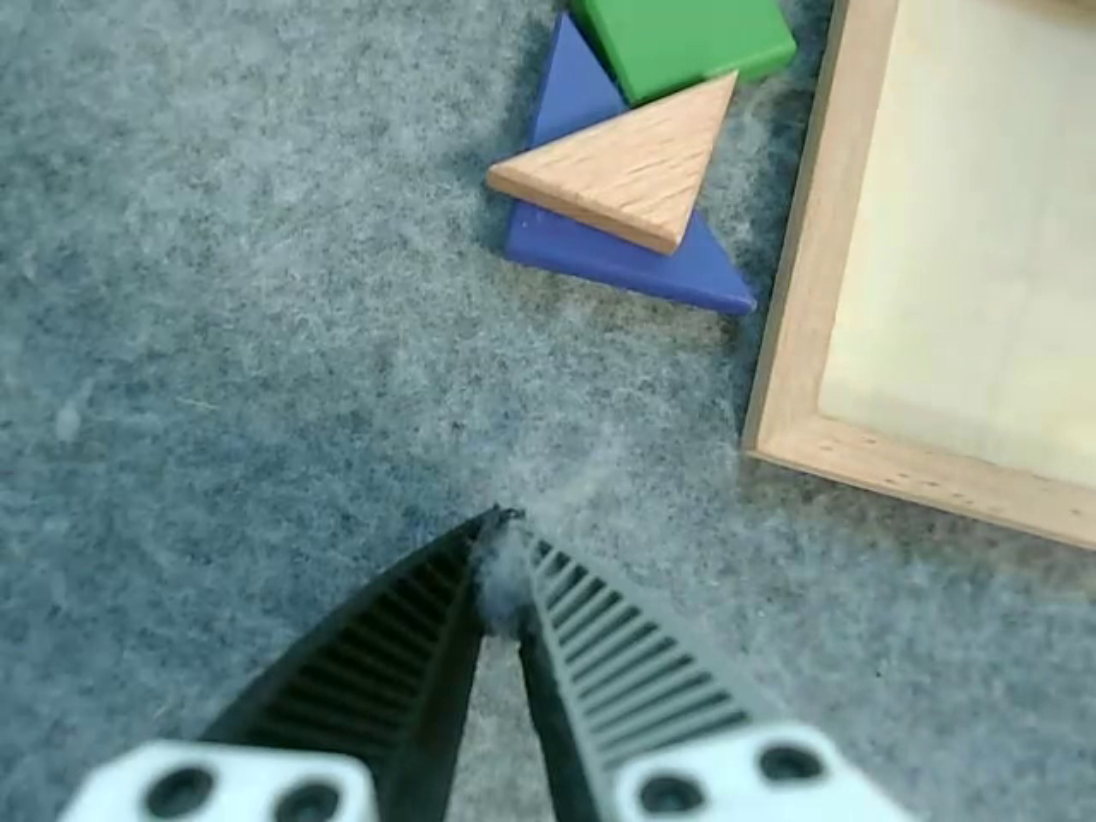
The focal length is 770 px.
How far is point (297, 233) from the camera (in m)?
0.143
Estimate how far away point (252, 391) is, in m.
0.138
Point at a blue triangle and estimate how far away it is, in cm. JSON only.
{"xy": [579, 95], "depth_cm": 14.2}
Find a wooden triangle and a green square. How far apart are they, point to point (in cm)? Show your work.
Wooden triangle: pixel (625, 175), depth ≈ 13.2 cm
Green square: pixel (663, 47), depth ≈ 14.5 cm
Offset across the image ≈ 2.9 cm
Depth offset = 14.5 - 13.2 = 1.3 cm
Distance = √(offset across the image² + depth offset²) = √(2.9² + 1.3²) = 3.2 cm
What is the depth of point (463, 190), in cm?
14.7
